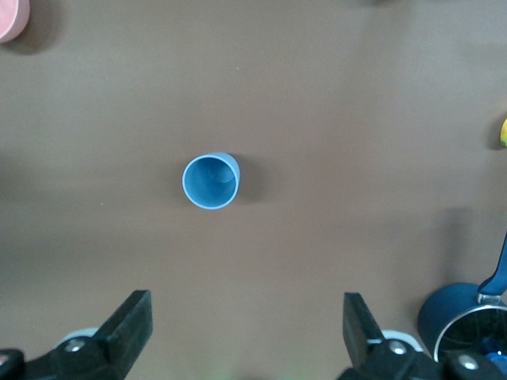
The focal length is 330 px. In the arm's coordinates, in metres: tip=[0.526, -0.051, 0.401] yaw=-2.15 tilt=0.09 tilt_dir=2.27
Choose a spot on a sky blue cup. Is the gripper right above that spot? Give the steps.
Sky blue cup: pixel (211, 179)
Spot straight below the gripper: (269, 170)
Offset right in the picture ≈ -0.098 m
Offset up in the picture ≈ -0.014 m
Picture right, in the arm's axes = (cos(yaw), sin(yaw)) = (cos(-2.15), sin(-2.15)) = (-0.547, -0.837)
Picture up, in the arm's axes = (-sin(yaw), cos(yaw)) = (0.837, -0.547)
Move = offset right × picture right + offset up × picture up = -0.098 × (-0.547, -0.837) + (-0.014) × (0.837, -0.547) = (0.042, 0.090) m
Target = tip + move = (0.526, -0.051) + (0.042, 0.090) = (0.568, 0.039) m
Length of the move = √(0.042² + 0.090²) = 0.099 m
Lined up (within 0.02 m)? 0.099 ≥ 0.02, so no
